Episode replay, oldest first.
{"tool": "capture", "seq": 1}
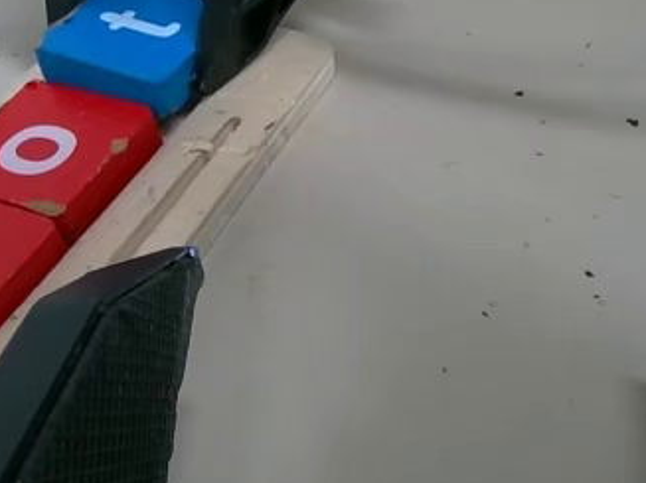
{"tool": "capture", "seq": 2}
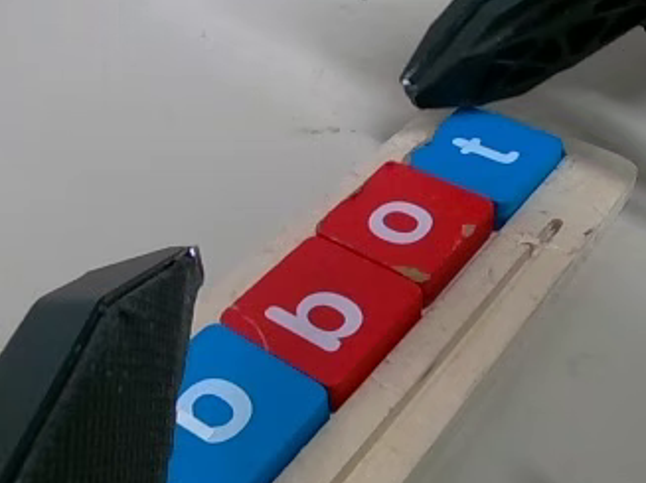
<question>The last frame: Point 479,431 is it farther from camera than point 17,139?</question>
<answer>no</answer>
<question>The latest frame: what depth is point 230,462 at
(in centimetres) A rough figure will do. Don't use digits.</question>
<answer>fourteen centimetres</answer>
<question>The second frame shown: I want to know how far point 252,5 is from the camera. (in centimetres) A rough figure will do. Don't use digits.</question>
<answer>twenty-eight centimetres</answer>
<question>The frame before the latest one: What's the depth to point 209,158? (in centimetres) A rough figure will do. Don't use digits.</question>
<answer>sixteen centimetres</answer>
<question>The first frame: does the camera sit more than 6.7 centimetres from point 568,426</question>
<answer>yes</answer>
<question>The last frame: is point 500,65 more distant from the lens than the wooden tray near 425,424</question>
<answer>yes</answer>
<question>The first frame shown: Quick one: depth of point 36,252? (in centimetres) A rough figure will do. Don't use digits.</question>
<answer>fourteen centimetres</answer>
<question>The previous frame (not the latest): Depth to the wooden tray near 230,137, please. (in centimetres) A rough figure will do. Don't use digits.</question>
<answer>sixteen centimetres</answer>
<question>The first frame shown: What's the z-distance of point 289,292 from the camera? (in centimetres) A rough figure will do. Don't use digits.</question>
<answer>fourteen centimetres</answer>
